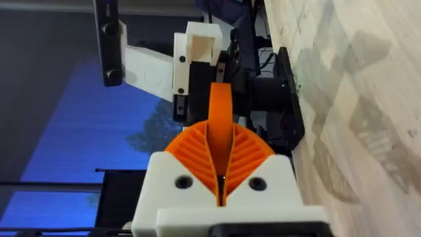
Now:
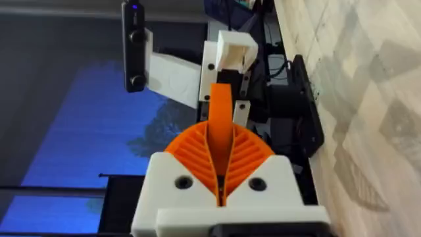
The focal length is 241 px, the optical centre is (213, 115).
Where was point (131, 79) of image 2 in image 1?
[107, 73]
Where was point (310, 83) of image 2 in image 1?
[293, 76]
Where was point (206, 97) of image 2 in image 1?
[179, 90]
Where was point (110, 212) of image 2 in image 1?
[107, 207]
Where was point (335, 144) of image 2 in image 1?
[314, 136]
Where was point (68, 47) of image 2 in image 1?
[63, 42]
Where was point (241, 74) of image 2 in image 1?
[213, 67]
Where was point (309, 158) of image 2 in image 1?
[292, 151]
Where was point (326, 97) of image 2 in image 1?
[306, 89]
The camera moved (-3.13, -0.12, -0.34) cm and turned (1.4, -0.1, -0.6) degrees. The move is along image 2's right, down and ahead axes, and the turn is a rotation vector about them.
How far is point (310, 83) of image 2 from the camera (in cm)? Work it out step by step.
Same point in image 1: (293, 76)
Lens distortion: small
With the camera's turn undone = (293, 76) rotated by (-1.4, 0.1, 0.6) degrees = (294, 83)
Parallax in x = 294 − 310 = -16 px
Pixels from centre = 294 − 213 = 81 px
Depth = (focal length × move right − pixels from centre × move ahead) / parallax = (241 × (-3.13) − 81 × (-0.34)) / (-16) = (-754.33 − (-27.54)) / (-16) = -726.79 / (-16) = 45.4 cm
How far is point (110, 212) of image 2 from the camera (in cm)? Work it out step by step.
Same point in image 1: (107, 207)
Lens distortion: small
With the camera's turn undone = (107, 207) rotated by (-1.4, 0.1, 0.6) degrees = (105, 213)
Parallax in x = 105 − 110 = -5 px, too small to triangulate
Estimated depth ≈ 169.6 cm
